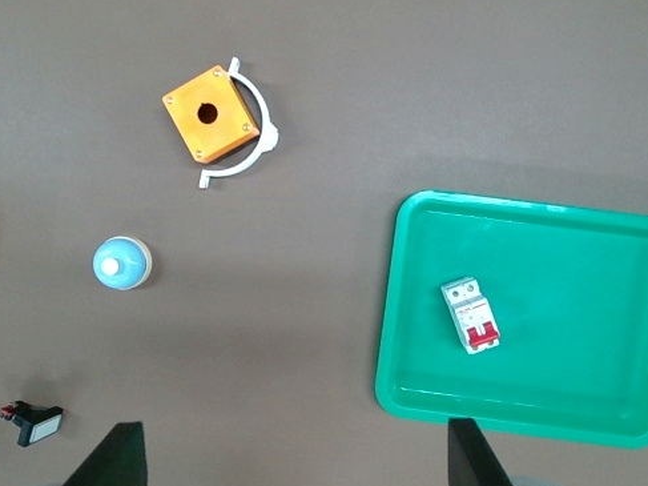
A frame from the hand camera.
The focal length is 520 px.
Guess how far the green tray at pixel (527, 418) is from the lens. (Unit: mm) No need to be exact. 588 mm.
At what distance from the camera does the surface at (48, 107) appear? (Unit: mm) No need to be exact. 612 mm.
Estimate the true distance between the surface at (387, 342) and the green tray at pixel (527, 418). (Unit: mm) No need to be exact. 185 mm.
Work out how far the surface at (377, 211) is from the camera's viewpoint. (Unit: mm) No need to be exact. 597 mm.
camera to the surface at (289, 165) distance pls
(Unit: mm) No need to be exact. 599 mm.
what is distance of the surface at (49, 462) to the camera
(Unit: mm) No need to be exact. 654 mm.
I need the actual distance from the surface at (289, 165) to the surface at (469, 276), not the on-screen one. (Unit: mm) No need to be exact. 244 mm.
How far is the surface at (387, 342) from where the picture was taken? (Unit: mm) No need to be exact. 583 mm.
